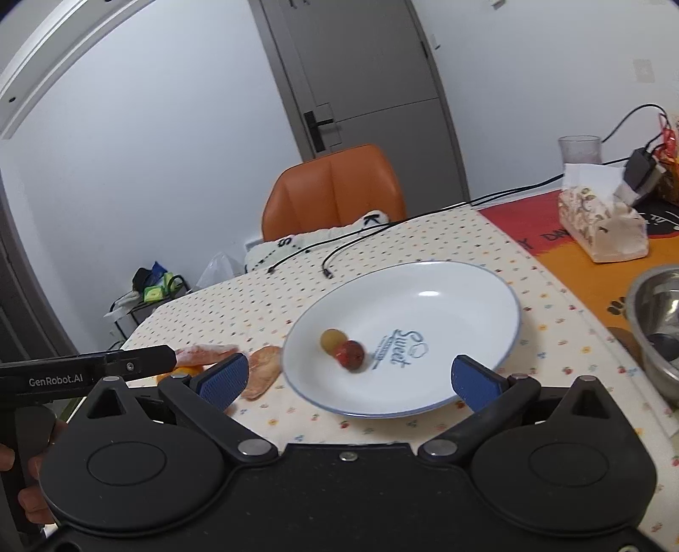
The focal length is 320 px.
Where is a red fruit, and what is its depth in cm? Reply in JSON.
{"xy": [350, 353], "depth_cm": 26.5}
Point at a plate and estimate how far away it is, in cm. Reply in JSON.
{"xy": [413, 317], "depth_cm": 31.3}
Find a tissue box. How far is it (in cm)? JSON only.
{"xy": [609, 230], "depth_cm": 26.5}
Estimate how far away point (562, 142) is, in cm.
36.8
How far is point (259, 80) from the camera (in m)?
1.455
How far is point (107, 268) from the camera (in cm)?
184.4
